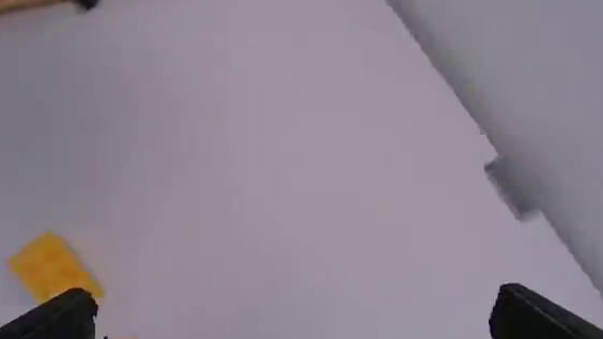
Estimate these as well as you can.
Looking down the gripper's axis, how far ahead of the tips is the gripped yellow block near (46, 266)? The gripped yellow block near (46, 266) is 151 mm ahead.
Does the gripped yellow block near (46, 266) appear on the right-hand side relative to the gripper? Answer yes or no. No
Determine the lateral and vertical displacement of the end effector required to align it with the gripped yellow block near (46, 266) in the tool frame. In the gripper's own frame, pointing the fingers straight at the gripped yellow block near (46, 266) calls for a shift of 169 mm to the left and 118 mm down.
